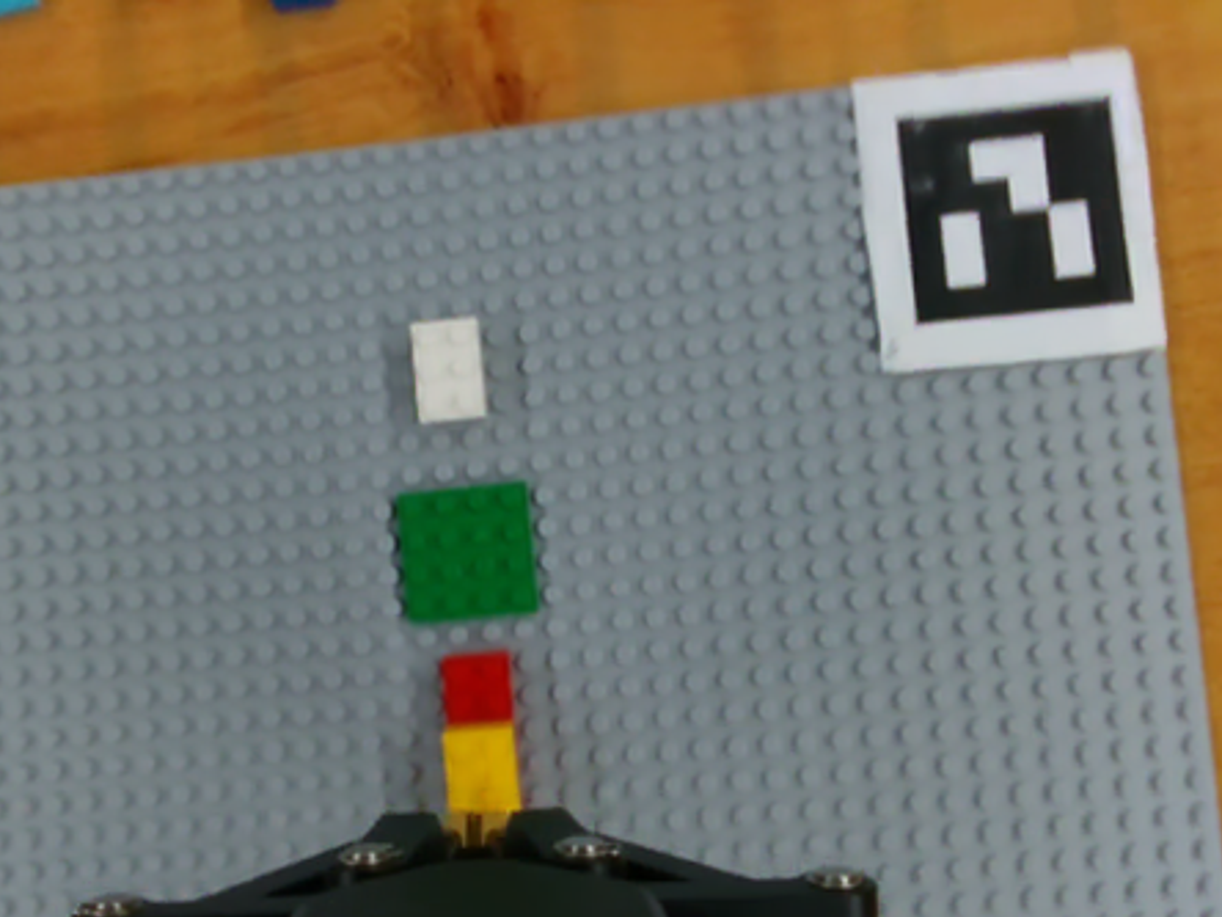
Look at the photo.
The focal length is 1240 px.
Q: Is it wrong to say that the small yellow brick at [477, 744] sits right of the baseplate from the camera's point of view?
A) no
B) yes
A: A) no
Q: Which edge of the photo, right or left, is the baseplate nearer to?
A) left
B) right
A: A) left
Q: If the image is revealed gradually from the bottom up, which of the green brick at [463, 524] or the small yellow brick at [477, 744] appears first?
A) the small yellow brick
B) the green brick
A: A) the small yellow brick
